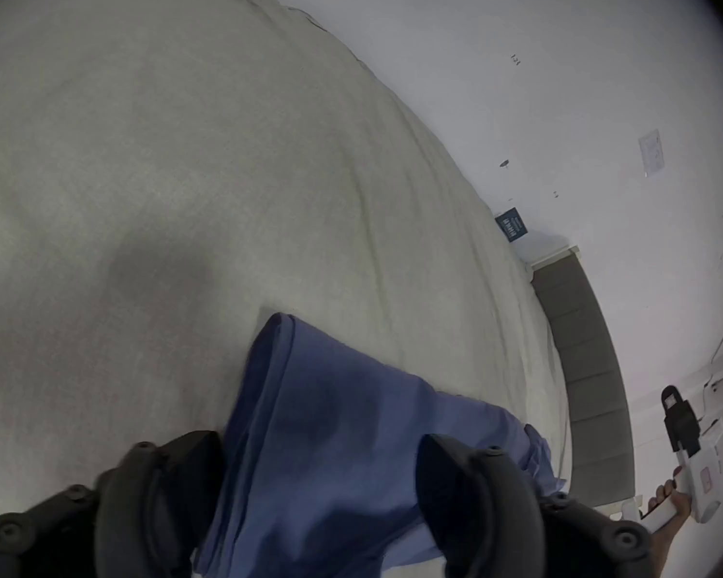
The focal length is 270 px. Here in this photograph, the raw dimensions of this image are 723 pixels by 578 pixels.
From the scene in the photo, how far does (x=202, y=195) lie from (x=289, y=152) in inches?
3.58

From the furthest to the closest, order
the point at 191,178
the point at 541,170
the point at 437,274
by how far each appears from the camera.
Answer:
1. the point at 541,170
2. the point at 437,274
3. the point at 191,178

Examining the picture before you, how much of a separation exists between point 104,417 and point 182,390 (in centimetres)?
3.3

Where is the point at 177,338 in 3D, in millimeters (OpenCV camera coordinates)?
(-73, 19, 92)

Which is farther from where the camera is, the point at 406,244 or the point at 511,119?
the point at 511,119

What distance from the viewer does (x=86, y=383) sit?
58 millimetres

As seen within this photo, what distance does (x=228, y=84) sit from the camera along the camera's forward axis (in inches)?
6.81

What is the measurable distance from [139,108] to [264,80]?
0.144 metres

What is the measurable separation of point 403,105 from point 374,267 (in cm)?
82.1

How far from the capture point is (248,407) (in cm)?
9.9

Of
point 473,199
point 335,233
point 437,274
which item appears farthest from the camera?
point 473,199

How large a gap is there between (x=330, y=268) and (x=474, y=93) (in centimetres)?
105.3

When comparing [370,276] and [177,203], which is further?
[370,276]

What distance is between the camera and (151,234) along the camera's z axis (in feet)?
0.319

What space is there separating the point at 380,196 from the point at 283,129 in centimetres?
11.3

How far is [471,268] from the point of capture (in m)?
0.424

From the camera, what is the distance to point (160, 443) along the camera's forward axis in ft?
0.231

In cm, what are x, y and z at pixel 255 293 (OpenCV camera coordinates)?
(-5.2, 0.2, 12.8)

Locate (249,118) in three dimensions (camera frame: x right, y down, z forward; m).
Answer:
(-0.080, -0.133, 0.174)

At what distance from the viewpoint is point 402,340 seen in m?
0.200

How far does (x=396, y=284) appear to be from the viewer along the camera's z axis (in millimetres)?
223

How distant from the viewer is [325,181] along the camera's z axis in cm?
20.8

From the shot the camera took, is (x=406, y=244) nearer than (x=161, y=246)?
No
